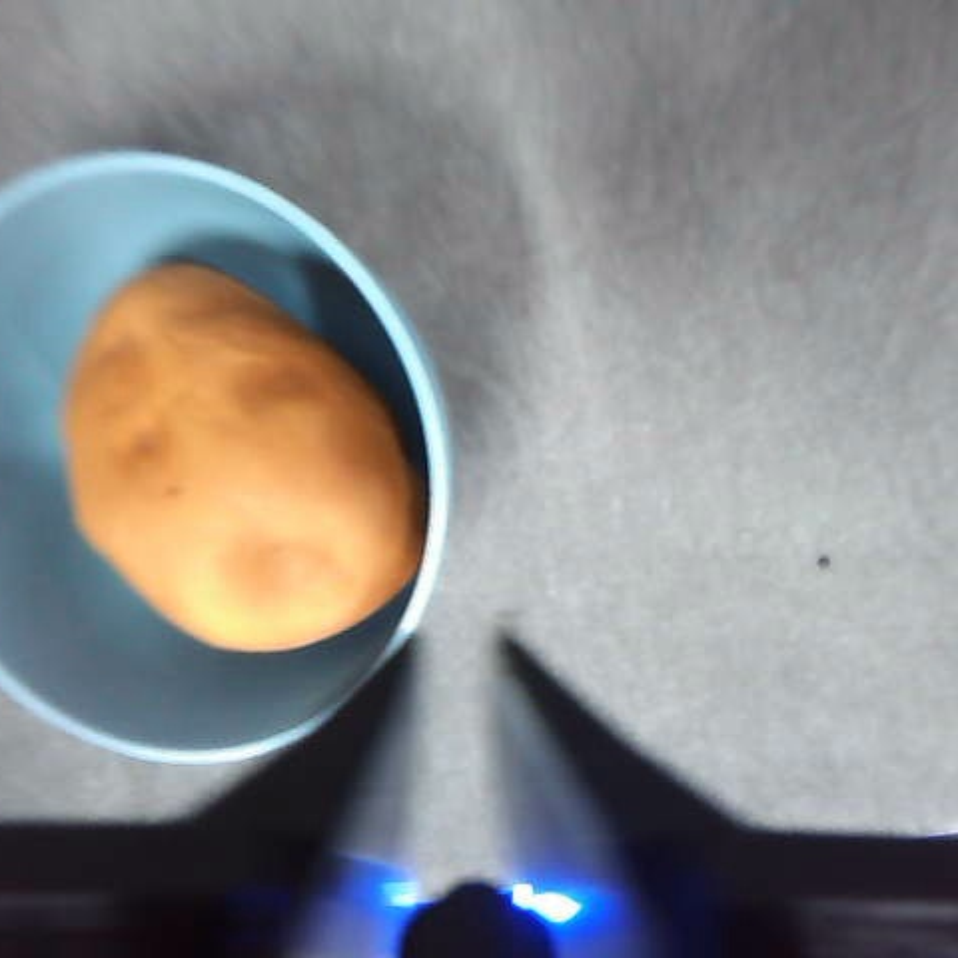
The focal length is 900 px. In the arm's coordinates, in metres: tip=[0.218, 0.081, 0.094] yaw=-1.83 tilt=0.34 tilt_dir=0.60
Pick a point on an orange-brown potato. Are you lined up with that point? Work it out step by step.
Orange-brown potato: pixel (242, 479)
Going straight down, the gripper lands at: (557, 530)
Offset right in the image ≈ -0.046 m
Offset up in the image ≈ 0.020 m
Image right, in the arm's axes = (cos(yaw), sin(yaw)) = (cos(-1.83), sin(-1.83)) = (-0.256, -0.967)
Image up, in the arm's axes = (-sin(yaw), cos(yaw)) = (0.967, -0.256)
Move = offset right · image right + offset up · image up = -0.046 · (-0.256, -0.967) + 0.020 · (0.967, -0.256) = (0.031, 0.039) m
Target = tip + move = (0.218, 0.081) + (0.031, 0.039) = (0.249, 0.120) m
Distance to move = √(0.031² + 0.039²) = 0.050 m
Lined up (within 0.02 m)? 0.050 ≥ 0.02, so no
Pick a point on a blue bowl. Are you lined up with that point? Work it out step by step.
Blue bowl: pixel (2, 300)
Going straight down, the gripper lands at: (557, 530)
Offset right in the image ≈ -0.112 m
Offset up in the image ≈ 0.052 m
Image right, in the arm's axes = (cos(yaw), sin(yaw)) = (cos(-1.83), sin(-1.83)) = (-0.256, -0.967)
Image up, in the arm's axes = (-sin(yaw), cos(yaw)) = (0.967, -0.256)
Move = offset right · image right + offset up · image up = -0.112 · (-0.256, -0.967) + 0.052 · (0.967, -0.256) = (0.079, 0.095) m
Target = tip + move = (0.218, 0.081) + (0.079, 0.095) = (0.297, 0.176) m
Distance to move = √(0.079² + 0.095²) = 0.124 m
Lined up (within 0.02 m)? 0.124 ≥ 0.02, so no
